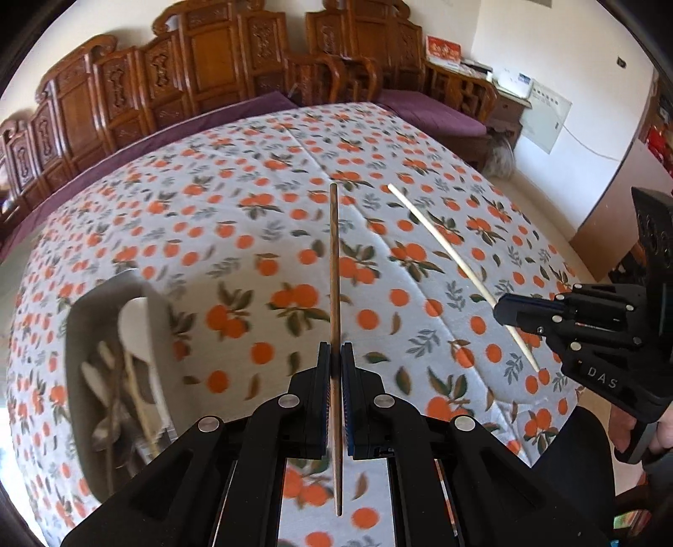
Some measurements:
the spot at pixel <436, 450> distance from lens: 6.6 centimeters
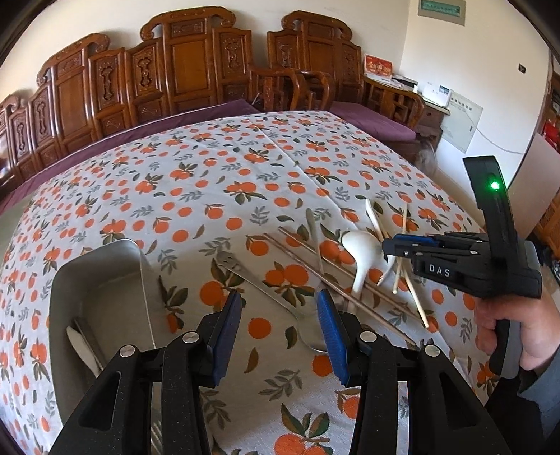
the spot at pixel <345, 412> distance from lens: 13.1 centimeters
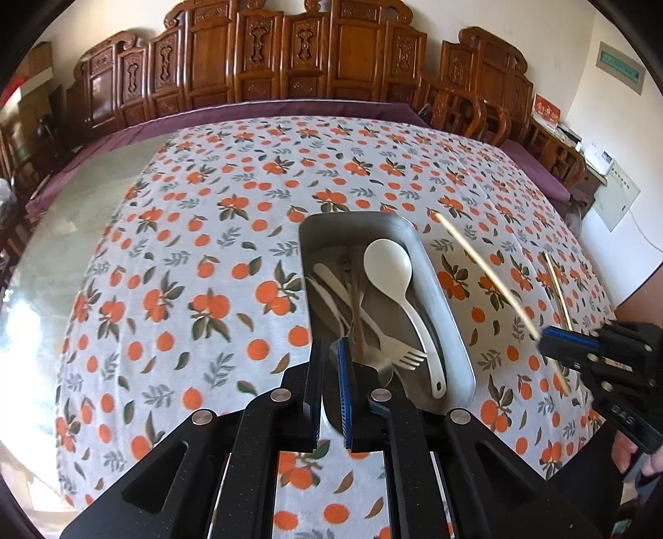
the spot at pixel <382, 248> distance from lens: 26.9 centimeters
